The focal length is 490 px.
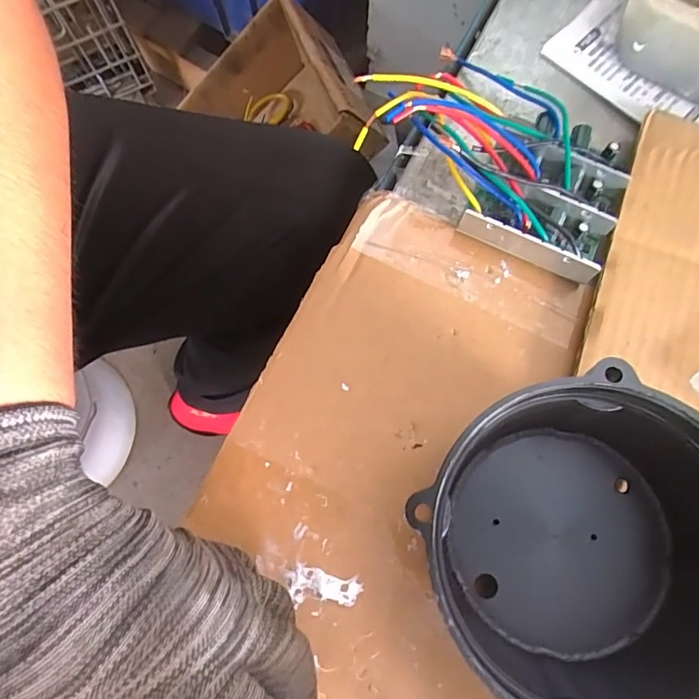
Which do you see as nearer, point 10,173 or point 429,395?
point 10,173

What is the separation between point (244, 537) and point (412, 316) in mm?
153

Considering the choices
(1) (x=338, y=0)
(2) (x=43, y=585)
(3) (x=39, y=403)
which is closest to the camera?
(2) (x=43, y=585)

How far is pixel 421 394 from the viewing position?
0.914ft

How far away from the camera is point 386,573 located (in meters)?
0.26

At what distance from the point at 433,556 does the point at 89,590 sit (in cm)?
12.1

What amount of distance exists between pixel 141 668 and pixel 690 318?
310 millimetres

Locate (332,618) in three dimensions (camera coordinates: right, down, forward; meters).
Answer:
(-0.009, 0.137, 0.251)

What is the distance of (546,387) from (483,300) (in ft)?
0.33

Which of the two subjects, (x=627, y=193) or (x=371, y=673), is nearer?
(x=371, y=673)

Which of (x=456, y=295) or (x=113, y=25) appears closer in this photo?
(x=456, y=295)

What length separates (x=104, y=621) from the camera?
0.16m

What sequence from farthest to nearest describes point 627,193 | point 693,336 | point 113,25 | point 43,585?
1. point 113,25
2. point 627,193
3. point 693,336
4. point 43,585

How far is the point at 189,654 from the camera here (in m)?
0.16

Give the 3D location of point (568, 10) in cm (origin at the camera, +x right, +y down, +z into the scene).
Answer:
(16.0, -24.7, 35.9)

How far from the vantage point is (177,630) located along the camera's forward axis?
165mm

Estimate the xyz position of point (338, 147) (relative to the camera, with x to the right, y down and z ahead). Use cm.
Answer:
(-0.8, -15.1, 36.9)

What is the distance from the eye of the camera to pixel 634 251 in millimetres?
293

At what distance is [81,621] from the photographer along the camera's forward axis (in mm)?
156

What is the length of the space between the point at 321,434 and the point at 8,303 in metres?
0.16

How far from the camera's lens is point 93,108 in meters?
0.37

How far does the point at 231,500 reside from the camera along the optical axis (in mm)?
261

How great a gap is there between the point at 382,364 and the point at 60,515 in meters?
0.17
